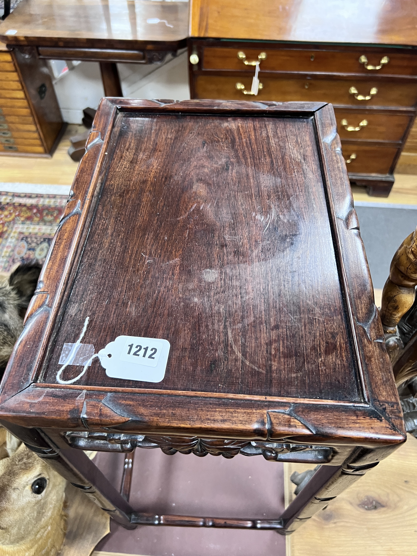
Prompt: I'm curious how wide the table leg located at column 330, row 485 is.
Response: 0.030 meters.

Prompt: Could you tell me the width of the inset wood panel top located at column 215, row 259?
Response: 0.295 meters.

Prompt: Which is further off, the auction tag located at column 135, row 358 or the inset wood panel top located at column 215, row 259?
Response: The inset wood panel top.

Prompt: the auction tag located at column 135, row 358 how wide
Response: 0.035 meters.

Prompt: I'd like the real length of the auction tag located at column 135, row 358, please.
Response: 0.053 meters.

